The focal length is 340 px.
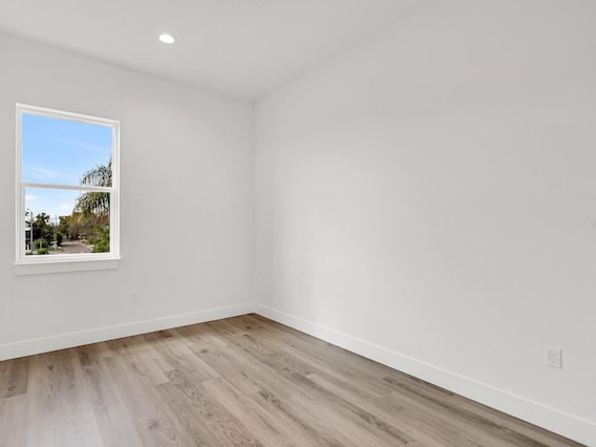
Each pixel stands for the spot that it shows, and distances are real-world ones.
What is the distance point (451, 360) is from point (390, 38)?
2.63 meters

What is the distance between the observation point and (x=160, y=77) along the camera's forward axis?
3.85 m

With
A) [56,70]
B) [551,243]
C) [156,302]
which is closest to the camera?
[551,243]

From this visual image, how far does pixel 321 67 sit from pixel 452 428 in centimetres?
334

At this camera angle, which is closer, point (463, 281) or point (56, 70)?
point (463, 281)

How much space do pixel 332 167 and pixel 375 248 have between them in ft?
3.19

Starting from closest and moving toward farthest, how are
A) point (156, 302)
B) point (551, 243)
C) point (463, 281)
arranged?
point (551, 243)
point (463, 281)
point (156, 302)

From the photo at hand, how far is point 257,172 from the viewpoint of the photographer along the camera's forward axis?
181 inches

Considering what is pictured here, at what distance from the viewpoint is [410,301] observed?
2.76 m

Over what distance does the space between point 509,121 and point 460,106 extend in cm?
37

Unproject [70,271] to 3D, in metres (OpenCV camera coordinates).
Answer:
(-2.21, 0.47, 3.30)

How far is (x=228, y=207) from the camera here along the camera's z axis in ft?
14.6

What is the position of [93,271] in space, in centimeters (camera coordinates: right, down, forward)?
(-207, 48, 345)

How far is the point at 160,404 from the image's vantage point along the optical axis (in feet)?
7.51

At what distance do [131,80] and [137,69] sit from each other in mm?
137

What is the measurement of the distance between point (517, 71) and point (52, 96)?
387 centimetres

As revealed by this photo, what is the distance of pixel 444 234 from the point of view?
2.54m

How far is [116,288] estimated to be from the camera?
11.8 ft

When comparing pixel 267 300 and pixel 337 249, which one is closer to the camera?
pixel 337 249

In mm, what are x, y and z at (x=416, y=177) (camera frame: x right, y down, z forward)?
(942, -364, 2732)

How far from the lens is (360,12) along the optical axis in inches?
107

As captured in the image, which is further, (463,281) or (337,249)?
(337,249)

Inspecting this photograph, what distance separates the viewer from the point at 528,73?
2115 mm
